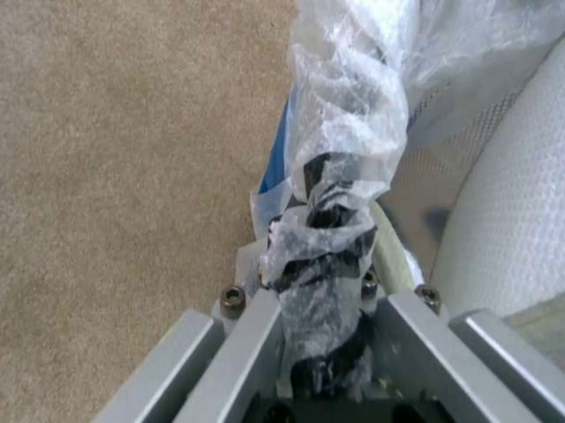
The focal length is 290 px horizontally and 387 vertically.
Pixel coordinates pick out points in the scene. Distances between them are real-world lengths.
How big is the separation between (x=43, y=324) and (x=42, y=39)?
24.1cm

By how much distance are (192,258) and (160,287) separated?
0.137 ft

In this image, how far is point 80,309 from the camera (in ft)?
0.93

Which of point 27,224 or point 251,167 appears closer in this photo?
point 27,224

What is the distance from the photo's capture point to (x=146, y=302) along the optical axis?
0.30 meters

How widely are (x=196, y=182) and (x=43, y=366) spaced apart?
200 mm

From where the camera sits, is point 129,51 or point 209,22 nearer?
point 129,51

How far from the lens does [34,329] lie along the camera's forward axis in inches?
10.45

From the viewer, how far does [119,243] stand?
308 millimetres

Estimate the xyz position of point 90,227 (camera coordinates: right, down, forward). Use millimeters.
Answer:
(-202, 11, 301)

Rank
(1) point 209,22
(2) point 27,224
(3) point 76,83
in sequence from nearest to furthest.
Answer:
(2) point 27,224, (3) point 76,83, (1) point 209,22

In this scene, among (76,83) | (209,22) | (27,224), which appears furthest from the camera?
(209,22)

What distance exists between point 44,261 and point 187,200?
0.14 meters

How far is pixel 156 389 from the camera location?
6.5cm

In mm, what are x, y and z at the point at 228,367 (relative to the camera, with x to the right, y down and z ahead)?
(-13, 28, 70)

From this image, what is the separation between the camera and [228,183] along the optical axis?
368 mm

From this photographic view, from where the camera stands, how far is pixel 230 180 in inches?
14.57

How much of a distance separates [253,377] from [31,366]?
298 mm

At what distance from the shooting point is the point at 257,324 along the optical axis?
0.08 m

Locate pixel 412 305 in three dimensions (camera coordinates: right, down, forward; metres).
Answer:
(0.039, 0.021, 0.086)

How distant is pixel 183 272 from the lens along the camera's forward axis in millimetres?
325

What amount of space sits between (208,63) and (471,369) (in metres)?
0.41
